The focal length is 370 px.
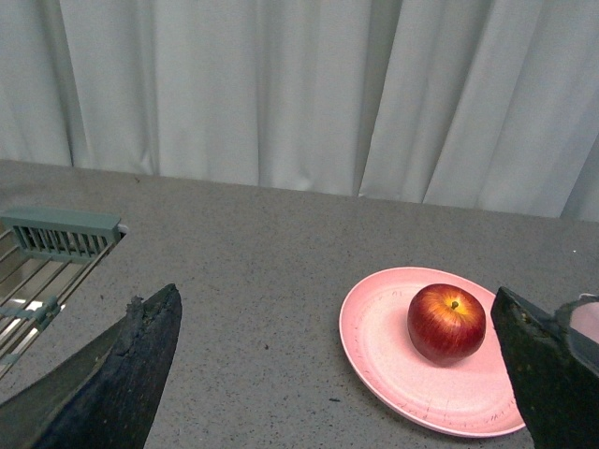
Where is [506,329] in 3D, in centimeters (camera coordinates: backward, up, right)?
(-9.2, -2.5, 5.2)

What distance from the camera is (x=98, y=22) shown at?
617 millimetres

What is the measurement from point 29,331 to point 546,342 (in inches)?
22.10

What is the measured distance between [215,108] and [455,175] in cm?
45.7

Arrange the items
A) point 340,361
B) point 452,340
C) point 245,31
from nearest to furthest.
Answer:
point 452,340
point 340,361
point 245,31

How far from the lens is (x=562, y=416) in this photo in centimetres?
7.6

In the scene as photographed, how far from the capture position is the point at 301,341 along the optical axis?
0.437 meters

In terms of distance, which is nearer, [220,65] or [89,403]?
[89,403]

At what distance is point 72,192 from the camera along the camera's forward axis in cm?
70.6

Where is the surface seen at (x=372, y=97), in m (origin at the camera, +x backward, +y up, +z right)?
(-0.653, 0.232, 0.130)

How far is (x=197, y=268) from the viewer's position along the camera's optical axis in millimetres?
537

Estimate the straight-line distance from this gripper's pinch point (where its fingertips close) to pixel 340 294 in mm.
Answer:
414

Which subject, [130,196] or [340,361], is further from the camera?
[130,196]

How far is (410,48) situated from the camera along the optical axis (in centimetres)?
57.7

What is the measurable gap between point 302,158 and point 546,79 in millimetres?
420

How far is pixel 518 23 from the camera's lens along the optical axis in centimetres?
54.2

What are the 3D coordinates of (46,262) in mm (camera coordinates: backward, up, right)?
(-610, -53, -416)

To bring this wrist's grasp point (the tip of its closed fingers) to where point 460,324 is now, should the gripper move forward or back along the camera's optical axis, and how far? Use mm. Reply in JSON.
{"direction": "forward", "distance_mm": 274}

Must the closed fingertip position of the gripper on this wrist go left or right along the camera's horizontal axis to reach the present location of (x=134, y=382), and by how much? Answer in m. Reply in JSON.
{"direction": "left", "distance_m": 0.044}

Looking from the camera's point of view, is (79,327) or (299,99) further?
(299,99)

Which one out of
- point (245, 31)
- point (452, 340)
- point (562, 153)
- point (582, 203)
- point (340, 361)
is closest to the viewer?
point (452, 340)

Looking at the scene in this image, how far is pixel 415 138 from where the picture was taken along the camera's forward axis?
2.211 ft

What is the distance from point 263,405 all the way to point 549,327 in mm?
338

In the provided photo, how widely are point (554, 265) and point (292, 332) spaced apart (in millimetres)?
447

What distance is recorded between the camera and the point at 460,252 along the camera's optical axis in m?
0.606

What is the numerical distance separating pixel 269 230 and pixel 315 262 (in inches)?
4.33

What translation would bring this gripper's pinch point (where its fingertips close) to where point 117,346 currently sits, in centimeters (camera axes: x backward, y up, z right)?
(2.9, -0.5, -4.6)
